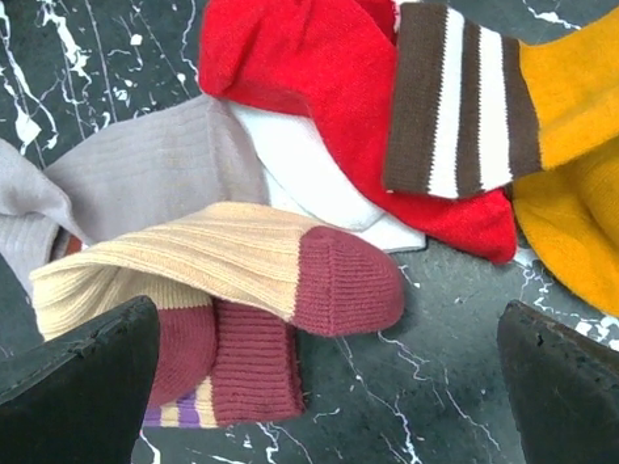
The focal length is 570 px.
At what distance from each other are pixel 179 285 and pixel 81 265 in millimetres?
51

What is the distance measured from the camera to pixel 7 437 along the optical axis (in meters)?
0.082

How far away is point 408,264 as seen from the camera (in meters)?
0.245

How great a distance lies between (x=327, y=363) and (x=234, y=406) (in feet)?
0.150

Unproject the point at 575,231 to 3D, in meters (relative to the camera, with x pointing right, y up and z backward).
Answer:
(0.103, 0.000, -0.215)

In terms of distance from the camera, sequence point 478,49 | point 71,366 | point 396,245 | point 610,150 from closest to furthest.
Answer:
point 71,366
point 610,150
point 478,49
point 396,245

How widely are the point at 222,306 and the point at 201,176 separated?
2.49 inches

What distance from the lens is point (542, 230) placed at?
0.212 m

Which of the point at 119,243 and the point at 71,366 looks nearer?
the point at 71,366

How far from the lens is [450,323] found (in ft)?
0.776

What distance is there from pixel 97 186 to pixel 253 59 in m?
0.114

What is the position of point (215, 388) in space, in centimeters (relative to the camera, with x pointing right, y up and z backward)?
(-4.2, -7.1, -25.7)

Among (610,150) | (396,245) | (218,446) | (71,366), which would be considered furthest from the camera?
(218,446)

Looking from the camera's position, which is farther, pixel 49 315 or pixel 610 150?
pixel 49 315

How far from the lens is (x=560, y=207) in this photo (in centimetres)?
22.1

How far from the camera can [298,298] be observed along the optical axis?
7.58 inches

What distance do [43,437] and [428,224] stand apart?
0.159m

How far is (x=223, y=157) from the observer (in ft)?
0.834

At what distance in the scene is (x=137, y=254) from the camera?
20.3cm

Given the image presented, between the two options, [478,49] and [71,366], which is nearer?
[71,366]

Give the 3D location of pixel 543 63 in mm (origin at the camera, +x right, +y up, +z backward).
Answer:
(95, 68, -227)

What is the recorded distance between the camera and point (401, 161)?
203 millimetres
